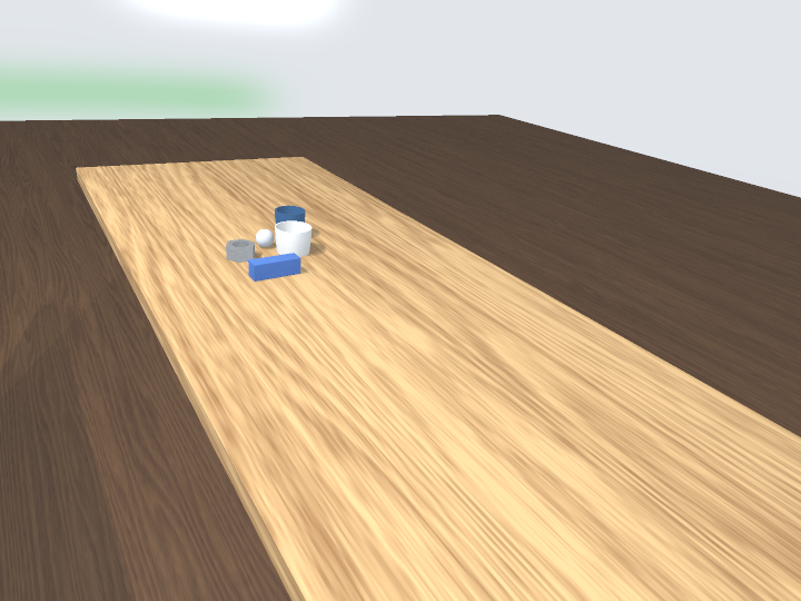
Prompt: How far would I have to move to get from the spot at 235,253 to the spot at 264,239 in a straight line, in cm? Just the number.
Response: 6

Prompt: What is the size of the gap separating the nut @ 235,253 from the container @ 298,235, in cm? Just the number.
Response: 3

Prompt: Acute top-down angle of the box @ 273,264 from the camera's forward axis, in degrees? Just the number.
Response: 53

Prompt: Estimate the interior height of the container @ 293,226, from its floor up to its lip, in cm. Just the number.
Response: 3

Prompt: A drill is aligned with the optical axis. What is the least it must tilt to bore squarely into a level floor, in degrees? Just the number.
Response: 64

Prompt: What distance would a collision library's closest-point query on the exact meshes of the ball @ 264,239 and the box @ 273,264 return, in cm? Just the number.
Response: 8

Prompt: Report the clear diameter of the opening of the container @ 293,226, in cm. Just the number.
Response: 5

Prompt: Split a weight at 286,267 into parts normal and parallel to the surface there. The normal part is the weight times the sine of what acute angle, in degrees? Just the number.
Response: 0

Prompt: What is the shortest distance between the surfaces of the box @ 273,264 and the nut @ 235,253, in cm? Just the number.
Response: 5

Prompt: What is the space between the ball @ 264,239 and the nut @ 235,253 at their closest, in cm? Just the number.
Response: 2

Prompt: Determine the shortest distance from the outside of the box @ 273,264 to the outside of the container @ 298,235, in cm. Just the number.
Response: 4

